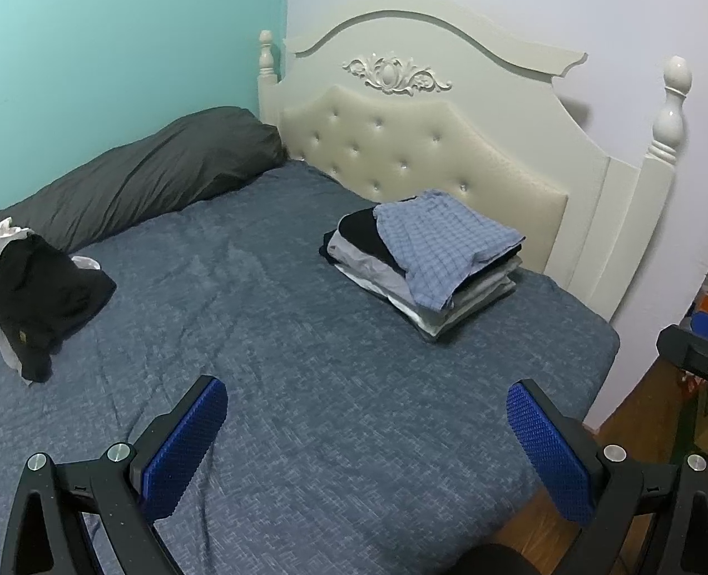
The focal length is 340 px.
From the lens, the cream tufted headboard near 421,149 is about 806 millimeters away.
The vector from the surface at 449,355 to the long dark grey pillow near 104,193 has a length of 1051 millimeters.
The segment joining the surface at 130,115 and the blue bedspread near 265,371 has a length of 1101 millimeters.
The actual distance between the cream tufted headboard near 421,149 and the surface at 647,213 is close to 563 millimeters.
Of the blue bedspread near 265,371 and the long dark grey pillow near 104,193, the more distant from the viewpoint is the long dark grey pillow.
Relative to the camera, the surface at 166,486 sits at a depth of 68 millimeters.
Along the camera's viewing axis, the surface at 276,350 is 589 millimeters out.
The surface at 130,115 is more remote from the camera than the surface at 449,355 by 390 millimeters.
